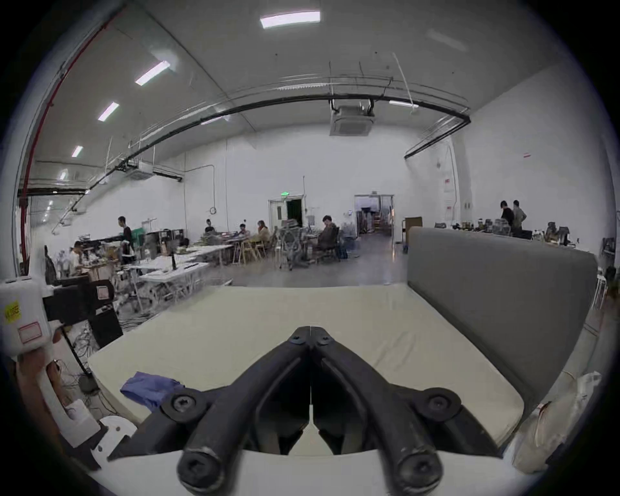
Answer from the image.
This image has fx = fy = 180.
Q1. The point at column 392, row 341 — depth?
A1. 0.771 m

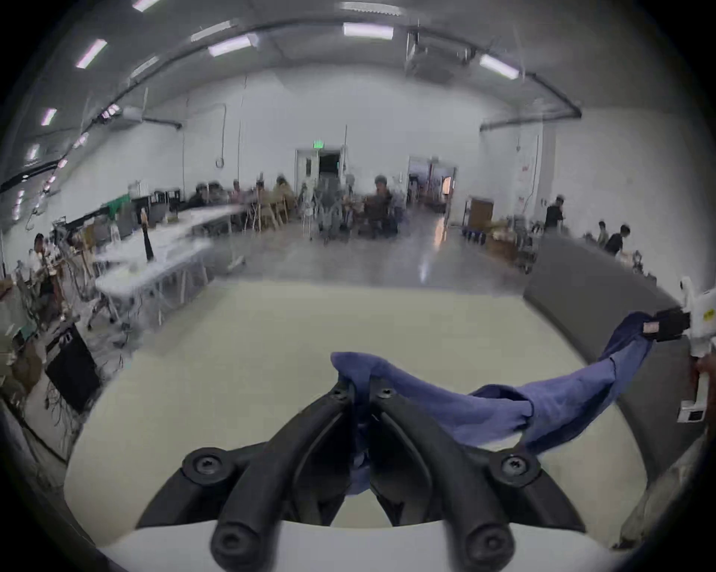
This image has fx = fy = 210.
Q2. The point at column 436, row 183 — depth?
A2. 6.112 m

